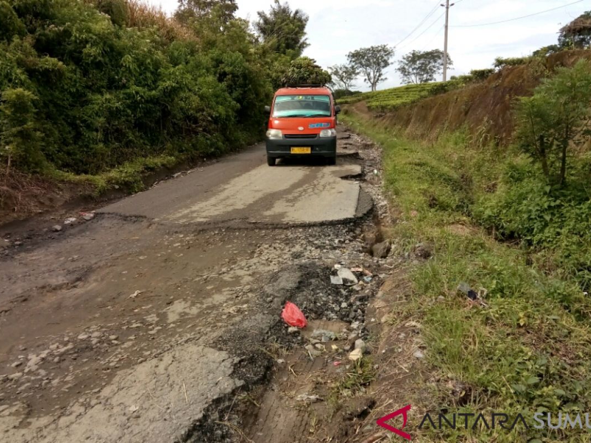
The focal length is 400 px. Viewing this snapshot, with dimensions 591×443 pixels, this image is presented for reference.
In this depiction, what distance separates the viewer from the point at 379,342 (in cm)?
292

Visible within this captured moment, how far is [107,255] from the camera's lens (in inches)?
176

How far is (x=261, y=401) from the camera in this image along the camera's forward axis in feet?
7.86

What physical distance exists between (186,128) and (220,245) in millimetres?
7253

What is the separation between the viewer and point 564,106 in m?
4.45

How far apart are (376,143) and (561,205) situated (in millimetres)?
10936

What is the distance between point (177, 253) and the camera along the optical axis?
175 inches

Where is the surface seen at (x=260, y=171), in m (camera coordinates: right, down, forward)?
(-0.82, -1.16, 9.23)

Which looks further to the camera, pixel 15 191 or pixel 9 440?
pixel 15 191

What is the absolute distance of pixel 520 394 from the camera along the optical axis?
81.5 inches

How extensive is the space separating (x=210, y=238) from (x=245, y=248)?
0.57 m

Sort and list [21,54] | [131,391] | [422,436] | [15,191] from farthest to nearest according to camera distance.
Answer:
[21,54] → [15,191] → [131,391] → [422,436]

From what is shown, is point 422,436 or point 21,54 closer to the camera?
point 422,436

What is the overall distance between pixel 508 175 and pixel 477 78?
37.3 ft

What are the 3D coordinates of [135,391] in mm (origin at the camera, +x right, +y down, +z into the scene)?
(-932, 991, 2331)

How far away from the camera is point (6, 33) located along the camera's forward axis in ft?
24.2

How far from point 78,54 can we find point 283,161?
5252mm

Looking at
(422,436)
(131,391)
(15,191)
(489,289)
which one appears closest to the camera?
(422,436)

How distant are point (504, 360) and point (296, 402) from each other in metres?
1.23

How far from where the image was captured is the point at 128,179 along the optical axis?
773cm

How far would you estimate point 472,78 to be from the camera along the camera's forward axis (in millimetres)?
16051

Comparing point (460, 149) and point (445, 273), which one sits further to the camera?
point (460, 149)

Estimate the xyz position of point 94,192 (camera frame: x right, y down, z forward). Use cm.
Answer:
(-345, -50, 687)
